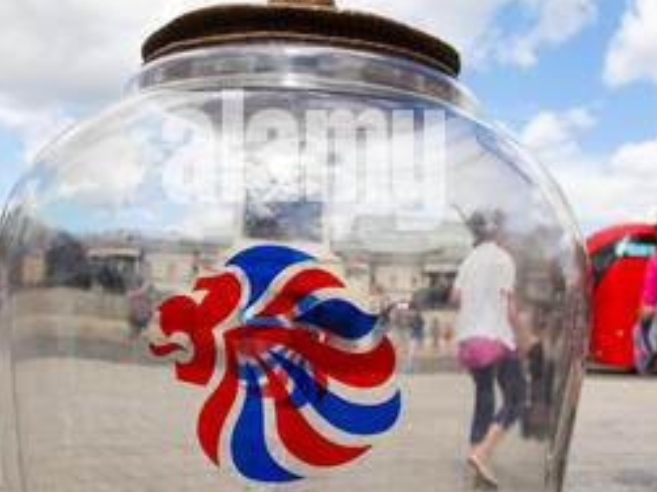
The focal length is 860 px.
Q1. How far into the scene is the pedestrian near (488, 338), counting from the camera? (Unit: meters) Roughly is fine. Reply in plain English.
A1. The distance from the camera to the pedestrian near (488, 338) is 4.77 m.

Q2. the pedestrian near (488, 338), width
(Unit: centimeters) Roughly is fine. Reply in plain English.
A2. The pedestrian near (488, 338) is roughly 37 cm across.

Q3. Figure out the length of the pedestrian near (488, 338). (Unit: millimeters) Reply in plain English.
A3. The actual length of the pedestrian near (488, 338) is close to 1534 mm.

